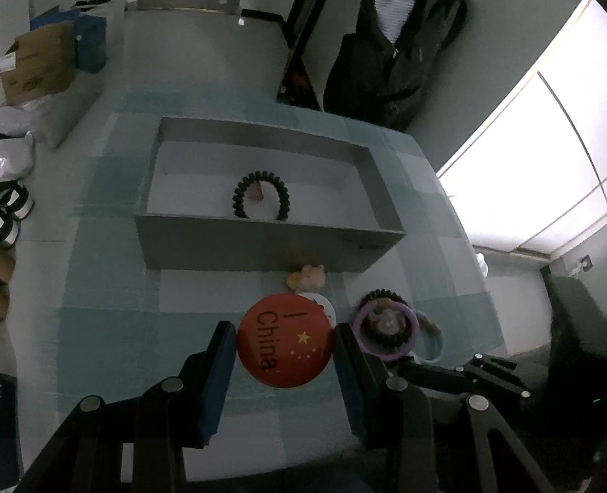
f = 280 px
camera distance: the spot at pixel (84,235) less than the spot at pixel (390,84)? Yes or no?
Yes.
Let me know the depth of the spot at pixel (333,199). A rough figure will do.
277 millimeters.
What's the straight distance from the spot at pixel (485,160) over to the spot at pixel (405,75)? A rough figure will do.
238 millimeters.
how far away is the spot at pixel (238,20) from the camera in this shot
A rough figure will do.
1616 millimeters.
So how far away from us is the spot at pixel (405,75) in this picture? A rough figure will do.
470 millimeters.
Check whether the distance from the camera to the spot at pixel (391,386) is below 200 millimeters. Yes or no?
Yes.
Could you work out the distance between the spot at pixel (84,235) and the spot at pixel (238,20)? A rough figure will do.
2272 millimeters.
